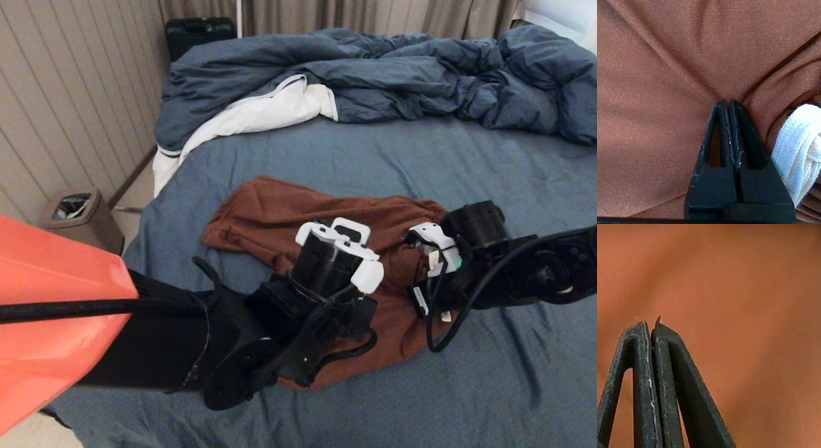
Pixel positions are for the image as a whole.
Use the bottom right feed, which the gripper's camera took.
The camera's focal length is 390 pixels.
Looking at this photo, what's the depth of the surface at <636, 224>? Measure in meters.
0.224 meters
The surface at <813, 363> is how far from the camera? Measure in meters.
0.248 meters
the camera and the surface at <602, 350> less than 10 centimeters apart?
no
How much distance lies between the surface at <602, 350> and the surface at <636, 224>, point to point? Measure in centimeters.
7.7 centimeters
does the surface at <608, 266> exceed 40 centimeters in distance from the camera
no
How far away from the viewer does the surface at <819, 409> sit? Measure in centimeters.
24.3 centimeters
